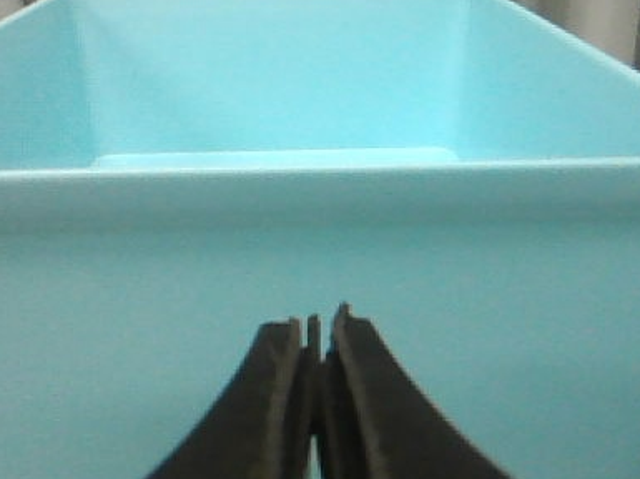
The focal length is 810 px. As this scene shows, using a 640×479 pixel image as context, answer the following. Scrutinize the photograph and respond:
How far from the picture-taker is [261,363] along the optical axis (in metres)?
0.11

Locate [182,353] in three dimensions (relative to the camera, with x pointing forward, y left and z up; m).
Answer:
(0.201, 0.034, -0.028)

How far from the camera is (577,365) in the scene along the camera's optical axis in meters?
0.20

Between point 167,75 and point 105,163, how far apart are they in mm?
64

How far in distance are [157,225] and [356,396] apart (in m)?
0.10

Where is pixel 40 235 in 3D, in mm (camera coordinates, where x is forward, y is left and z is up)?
(185, 63, 1)

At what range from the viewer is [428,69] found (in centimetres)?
48.4

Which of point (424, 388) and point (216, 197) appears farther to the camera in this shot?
point (424, 388)

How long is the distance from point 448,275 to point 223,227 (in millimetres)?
54

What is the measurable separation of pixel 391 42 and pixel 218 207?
0.32m

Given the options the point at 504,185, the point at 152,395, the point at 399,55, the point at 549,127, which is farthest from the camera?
the point at 399,55

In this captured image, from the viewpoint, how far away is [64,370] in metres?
0.20

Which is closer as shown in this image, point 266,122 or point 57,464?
point 57,464

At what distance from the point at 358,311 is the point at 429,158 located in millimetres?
305

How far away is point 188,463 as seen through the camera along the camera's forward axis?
80 millimetres

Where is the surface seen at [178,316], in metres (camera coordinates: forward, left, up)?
(0.196, 0.034, -0.018)

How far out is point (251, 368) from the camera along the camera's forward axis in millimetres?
106

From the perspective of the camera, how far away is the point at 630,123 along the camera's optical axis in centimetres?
24.8

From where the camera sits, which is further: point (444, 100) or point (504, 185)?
point (444, 100)

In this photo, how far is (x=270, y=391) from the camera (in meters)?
0.10

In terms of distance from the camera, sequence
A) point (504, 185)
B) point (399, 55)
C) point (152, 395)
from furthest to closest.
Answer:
point (399, 55) > point (152, 395) > point (504, 185)

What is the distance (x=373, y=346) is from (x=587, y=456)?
0.431 ft

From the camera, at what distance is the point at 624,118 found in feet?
0.83
